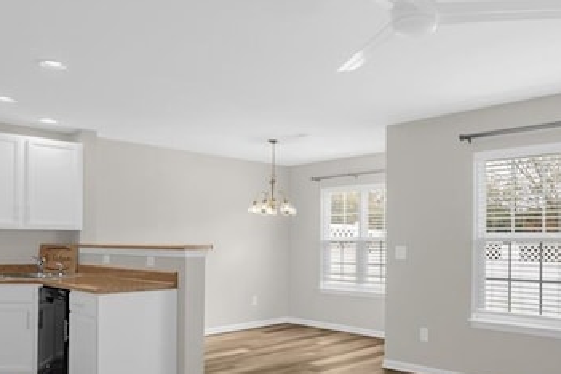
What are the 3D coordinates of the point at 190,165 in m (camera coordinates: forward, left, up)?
(7.09, 1.15, 0.26)

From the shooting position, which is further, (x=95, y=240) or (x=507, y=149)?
(x=95, y=240)

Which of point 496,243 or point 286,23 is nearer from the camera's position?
point 286,23

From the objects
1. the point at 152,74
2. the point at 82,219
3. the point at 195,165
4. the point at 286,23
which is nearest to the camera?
the point at 286,23

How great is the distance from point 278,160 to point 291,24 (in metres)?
4.69

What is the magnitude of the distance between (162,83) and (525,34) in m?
2.64

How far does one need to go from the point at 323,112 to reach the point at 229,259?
316 centimetres

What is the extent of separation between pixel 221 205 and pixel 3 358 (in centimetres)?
330

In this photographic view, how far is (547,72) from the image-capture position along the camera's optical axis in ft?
11.4

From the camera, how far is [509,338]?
13.1 feet

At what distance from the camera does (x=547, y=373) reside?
3.74 meters

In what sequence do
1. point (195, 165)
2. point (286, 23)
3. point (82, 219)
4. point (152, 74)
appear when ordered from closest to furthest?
point (286, 23)
point (152, 74)
point (82, 219)
point (195, 165)

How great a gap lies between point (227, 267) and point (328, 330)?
1.67 metres

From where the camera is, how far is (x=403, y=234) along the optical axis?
194 inches

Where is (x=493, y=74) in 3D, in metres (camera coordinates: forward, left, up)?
(3.58, -1.52, 0.80)

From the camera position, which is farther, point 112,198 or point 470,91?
point 112,198

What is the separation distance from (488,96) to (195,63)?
230 cm

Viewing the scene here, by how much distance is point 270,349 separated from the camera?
19.1 ft

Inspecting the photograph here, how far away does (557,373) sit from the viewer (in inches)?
145

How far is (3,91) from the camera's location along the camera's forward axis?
4557 mm

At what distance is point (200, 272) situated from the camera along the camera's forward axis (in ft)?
13.7

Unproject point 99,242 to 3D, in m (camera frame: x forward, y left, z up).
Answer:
(6.11, 2.02, -0.66)

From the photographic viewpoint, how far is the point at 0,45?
11.6 ft
